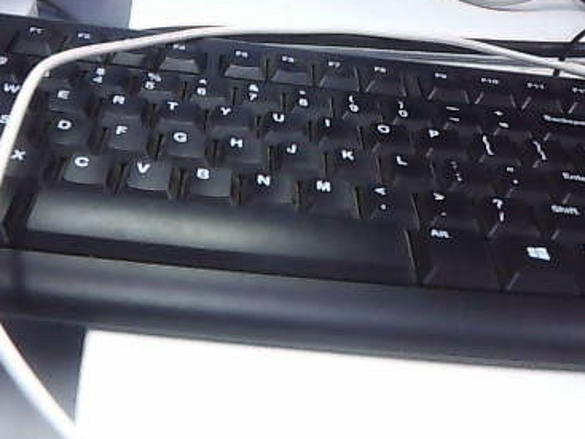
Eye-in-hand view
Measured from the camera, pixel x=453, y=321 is 20 centimetres away.
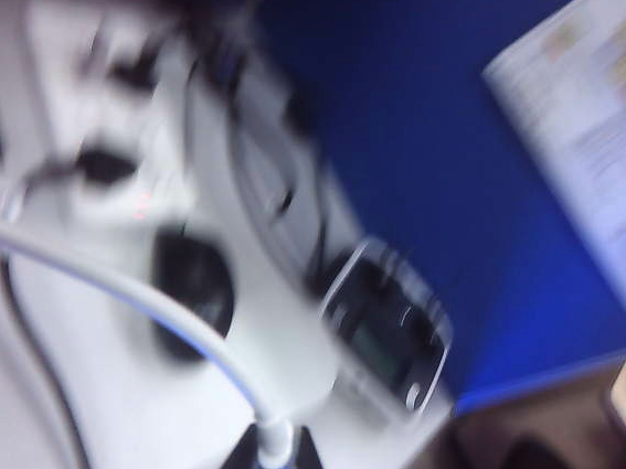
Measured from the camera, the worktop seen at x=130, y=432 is 33 centimetres away.
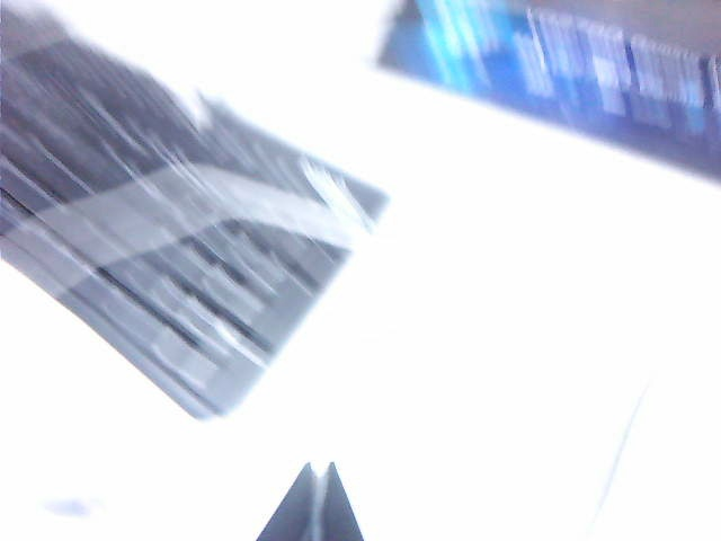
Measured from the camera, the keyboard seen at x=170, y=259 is 27 centimetres away.
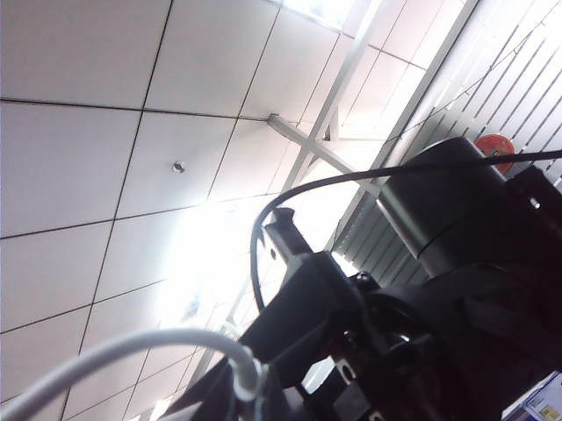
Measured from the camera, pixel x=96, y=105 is 144 centimetres away.
